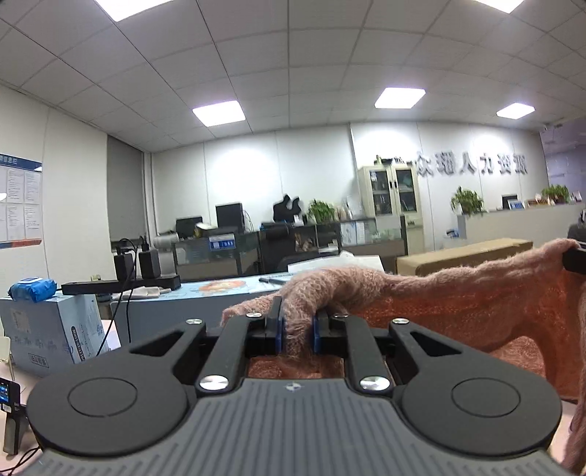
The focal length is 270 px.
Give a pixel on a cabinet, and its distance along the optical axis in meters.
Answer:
[394, 190], 4.034 meters

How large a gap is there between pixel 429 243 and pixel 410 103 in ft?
7.280

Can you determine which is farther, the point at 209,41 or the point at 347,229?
the point at 347,229

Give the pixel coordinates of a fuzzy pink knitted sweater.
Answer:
(458, 297)

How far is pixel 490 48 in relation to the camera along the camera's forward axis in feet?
5.899

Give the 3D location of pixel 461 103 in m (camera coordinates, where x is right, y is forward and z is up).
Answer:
(2.575, 3.255, 2.100)

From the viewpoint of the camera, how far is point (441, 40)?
186.9 cm

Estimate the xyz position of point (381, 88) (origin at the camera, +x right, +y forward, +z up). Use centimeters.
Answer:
(111.2, 299.0, 192.0)

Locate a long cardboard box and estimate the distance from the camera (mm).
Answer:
(465, 256), 543 mm

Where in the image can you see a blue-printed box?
(51, 330)

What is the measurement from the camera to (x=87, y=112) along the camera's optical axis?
7.223 feet

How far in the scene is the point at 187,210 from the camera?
410.7cm

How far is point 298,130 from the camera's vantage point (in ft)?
13.625

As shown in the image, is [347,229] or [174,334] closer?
[174,334]

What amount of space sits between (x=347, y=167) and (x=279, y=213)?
130.0cm

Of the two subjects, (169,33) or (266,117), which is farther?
(266,117)

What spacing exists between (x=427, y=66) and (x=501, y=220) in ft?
7.699

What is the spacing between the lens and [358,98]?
3242 mm

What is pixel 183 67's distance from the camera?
208.3 cm

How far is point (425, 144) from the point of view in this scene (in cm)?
412.4

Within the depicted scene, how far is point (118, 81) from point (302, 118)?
8.511ft
